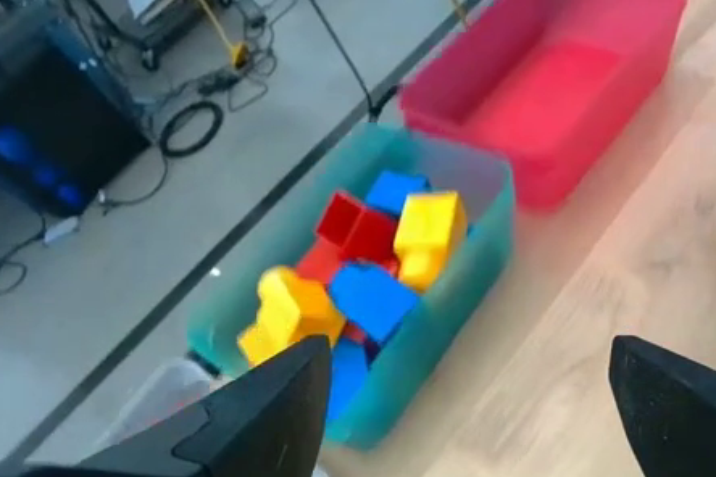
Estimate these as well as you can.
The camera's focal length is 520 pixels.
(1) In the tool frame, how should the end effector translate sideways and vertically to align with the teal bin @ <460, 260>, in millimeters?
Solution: right 10 mm; down 32 mm
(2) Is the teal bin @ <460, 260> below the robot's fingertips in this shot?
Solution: no
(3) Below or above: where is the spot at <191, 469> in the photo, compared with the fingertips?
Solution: below
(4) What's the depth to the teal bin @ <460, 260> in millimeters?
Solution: 278 mm
